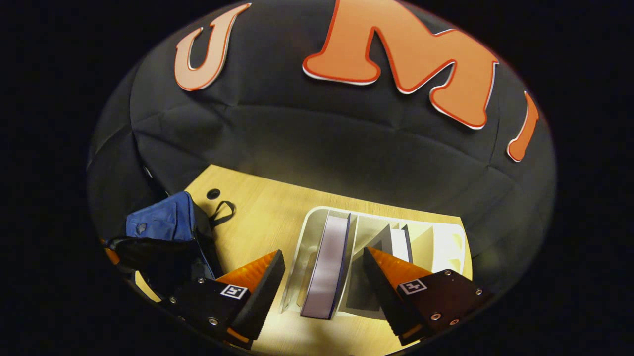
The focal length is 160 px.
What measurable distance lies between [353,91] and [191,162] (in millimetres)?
653

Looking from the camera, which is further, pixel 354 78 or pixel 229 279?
pixel 354 78

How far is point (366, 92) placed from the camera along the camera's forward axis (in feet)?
0.683

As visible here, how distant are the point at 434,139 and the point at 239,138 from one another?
1.503 ft

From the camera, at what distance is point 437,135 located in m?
0.232

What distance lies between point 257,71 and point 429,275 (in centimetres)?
36.9

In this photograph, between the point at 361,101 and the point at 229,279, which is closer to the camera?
the point at 229,279

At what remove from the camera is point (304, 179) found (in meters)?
0.479

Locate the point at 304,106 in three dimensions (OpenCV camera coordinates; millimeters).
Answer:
(-24, -156, 257)

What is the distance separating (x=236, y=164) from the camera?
0.497m

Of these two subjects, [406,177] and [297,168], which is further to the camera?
[297,168]

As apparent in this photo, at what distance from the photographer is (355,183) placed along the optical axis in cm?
43.3

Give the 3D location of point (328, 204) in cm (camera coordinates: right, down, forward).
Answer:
(3.1, 7.9, 48.8)

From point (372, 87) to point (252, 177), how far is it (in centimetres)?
48.8

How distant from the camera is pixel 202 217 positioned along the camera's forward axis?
0.330 metres

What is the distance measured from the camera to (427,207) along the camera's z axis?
18.13 inches

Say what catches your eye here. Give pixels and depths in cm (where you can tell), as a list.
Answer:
- counter [267,207]: 45.2 cm
- schoolbag [160,222]
- bookshelf [453,247]
- upright book [330,265]: 16.5 cm

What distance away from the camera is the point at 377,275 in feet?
0.322
